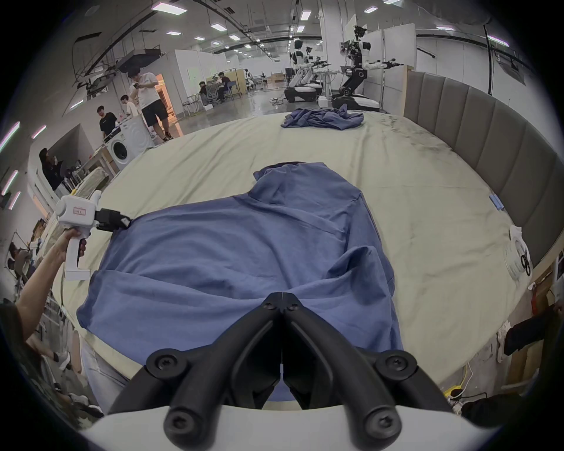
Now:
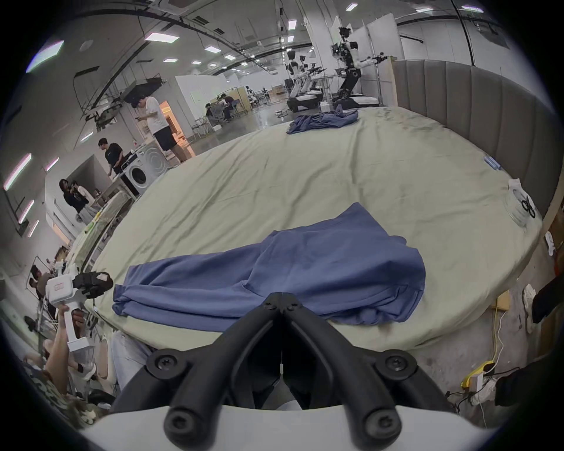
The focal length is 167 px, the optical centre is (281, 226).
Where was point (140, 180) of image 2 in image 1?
[121, 155]
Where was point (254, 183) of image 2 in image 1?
[235, 187]
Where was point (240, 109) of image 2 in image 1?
[235, 91]
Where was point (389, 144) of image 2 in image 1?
[398, 162]
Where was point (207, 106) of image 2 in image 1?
[201, 84]
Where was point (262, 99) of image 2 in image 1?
[259, 84]
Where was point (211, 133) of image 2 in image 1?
[202, 112]
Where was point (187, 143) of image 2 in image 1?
[176, 120]
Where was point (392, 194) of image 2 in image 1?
[400, 232]
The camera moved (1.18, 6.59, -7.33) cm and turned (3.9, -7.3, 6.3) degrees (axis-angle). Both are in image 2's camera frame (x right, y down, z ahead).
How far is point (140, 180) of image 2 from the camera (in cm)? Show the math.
Match in image 1: (121, 155)
Lens distortion: too large to triangulate
Estimated depth ~ 220.7 cm
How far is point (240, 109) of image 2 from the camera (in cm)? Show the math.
Match in image 1: (235, 91)
Lens distortion: too large to triangulate
Estimated depth ~ 594.6 cm
